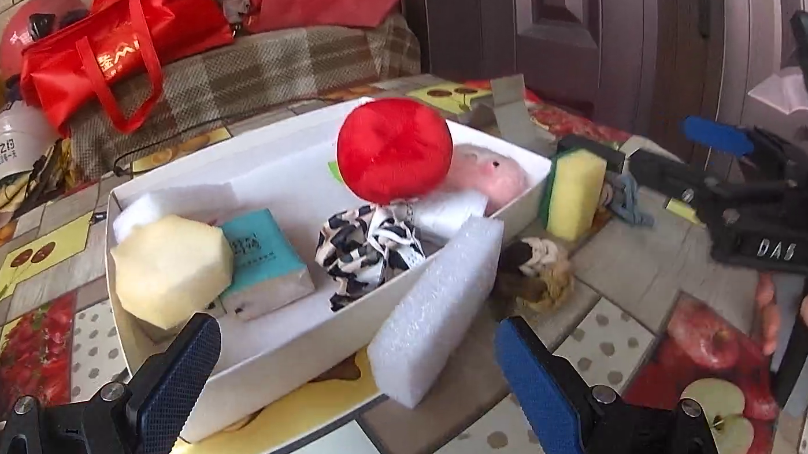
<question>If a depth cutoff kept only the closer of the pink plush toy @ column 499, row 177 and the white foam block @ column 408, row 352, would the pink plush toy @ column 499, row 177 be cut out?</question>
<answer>Yes.</answer>
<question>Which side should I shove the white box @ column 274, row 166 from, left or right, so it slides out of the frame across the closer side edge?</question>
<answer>Right.</answer>
